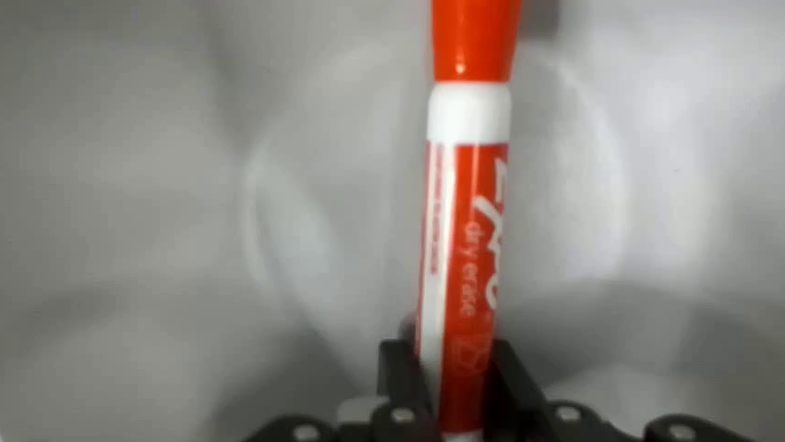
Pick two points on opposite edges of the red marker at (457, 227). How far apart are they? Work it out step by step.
Physical span ≈ 1.6 cm
Edge pixels: (423, 226), (502, 229)
Span in pixels = √((502 − 423)² + (229 − 226)²) = 79 px
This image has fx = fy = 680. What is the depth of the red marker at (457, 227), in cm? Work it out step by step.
Depth = focal length × physical span / span in pixels = 680 × 1.6 / 79 = 13.8 cm
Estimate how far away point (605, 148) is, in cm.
15.5
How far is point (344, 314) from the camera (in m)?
0.175
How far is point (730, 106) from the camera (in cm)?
13.6
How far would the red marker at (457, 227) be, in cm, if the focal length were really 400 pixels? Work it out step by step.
Depth = focal length × physical span / span in pixels = 400 × 1.6 / 79 = 8.1 cm
